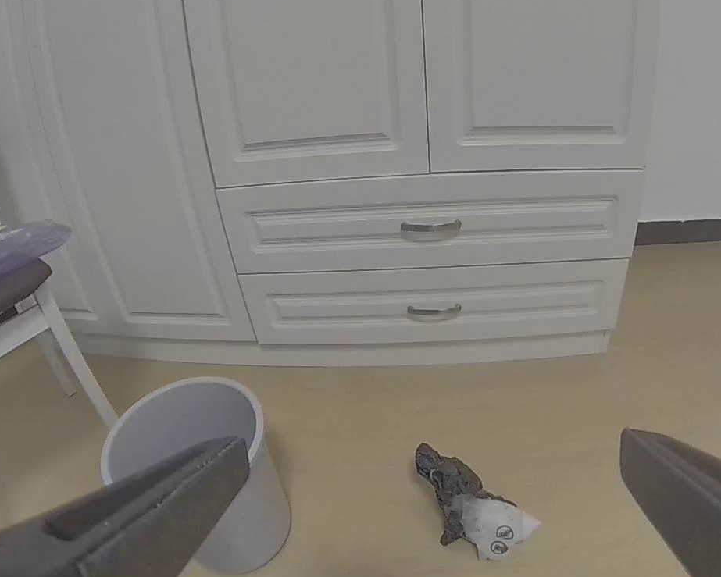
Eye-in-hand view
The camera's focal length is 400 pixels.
Query: Is point 562,79 in excess of 1m from the lens?
Result: no
Query: From the camera, how far is point 464,490 (meters)? Just the number.
Result: 0.539
Query: please estimate depth for point 645,255
Use meters. Just the number.
Result: 1.154
Query: Is point 552,79 nearer to the camera than point 305,414, or the other way round?
Result: point 552,79
Query: Determine the distance from point 696,162 to point 305,414. Use meters. Just the number.
Result: 1.413
Query: Compared with point 291,400, is point 696,162 closer to the camera?
Result: no
Query: how far between point 552,79 and point 291,400
Use meters. Just the number.
Result: 0.806
